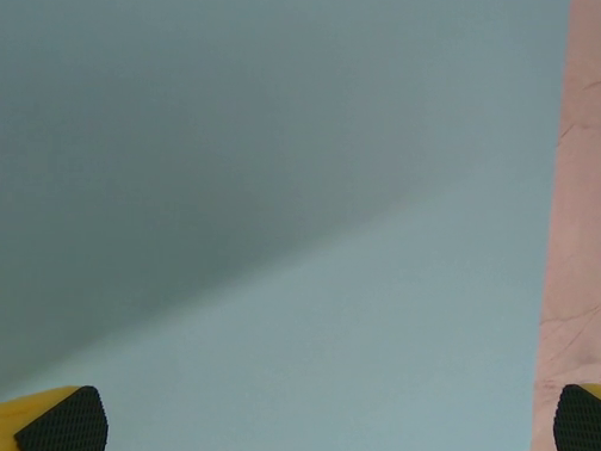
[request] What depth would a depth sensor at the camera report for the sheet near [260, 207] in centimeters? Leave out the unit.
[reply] 13.0
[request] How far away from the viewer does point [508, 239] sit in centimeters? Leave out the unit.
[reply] 17.6
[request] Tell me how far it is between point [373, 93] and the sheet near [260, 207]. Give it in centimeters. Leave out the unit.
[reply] 5.1
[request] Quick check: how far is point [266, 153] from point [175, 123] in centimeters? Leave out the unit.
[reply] 2.5
